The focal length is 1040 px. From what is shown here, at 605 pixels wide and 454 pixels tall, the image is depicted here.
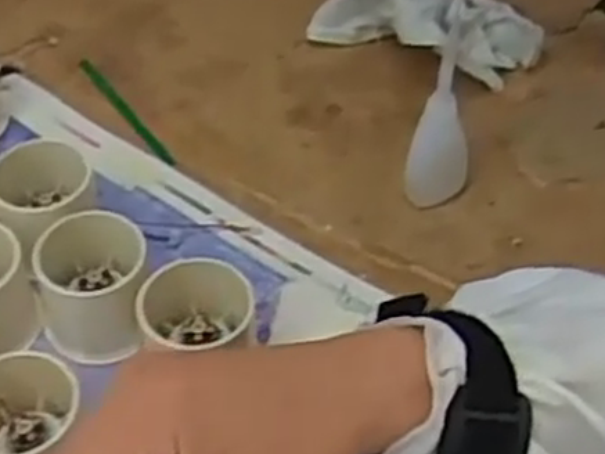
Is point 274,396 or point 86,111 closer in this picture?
point 274,396

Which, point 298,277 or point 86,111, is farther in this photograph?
point 86,111

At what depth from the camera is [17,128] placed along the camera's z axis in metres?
0.588

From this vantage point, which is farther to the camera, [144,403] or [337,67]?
[337,67]

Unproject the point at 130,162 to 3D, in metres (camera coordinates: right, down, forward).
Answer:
(-0.096, -0.036, 0.578)

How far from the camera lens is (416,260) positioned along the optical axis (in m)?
0.533

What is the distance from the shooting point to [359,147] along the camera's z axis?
0.598 meters

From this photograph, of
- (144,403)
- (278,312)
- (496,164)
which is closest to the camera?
(144,403)

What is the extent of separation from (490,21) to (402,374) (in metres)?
0.346

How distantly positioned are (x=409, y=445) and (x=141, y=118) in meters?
0.320

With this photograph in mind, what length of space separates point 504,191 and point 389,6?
5.15 inches

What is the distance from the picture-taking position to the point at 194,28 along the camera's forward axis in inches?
26.11

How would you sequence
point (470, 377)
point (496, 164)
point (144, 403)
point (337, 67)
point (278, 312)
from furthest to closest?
point (337, 67)
point (496, 164)
point (278, 312)
point (470, 377)
point (144, 403)

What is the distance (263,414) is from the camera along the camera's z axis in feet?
1.063

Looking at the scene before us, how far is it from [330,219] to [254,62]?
14.2 cm

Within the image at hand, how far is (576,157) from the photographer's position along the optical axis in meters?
0.585

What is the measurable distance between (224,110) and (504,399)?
297mm

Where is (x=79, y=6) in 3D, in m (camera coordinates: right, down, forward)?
(-0.149, -0.148, 0.687)

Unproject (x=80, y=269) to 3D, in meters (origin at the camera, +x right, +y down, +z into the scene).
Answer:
(-0.108, 0.021, 0.501)

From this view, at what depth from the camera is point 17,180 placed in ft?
1.700

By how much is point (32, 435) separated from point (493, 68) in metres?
0.353

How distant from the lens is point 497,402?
14.47 inches

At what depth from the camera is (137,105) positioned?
621 mm
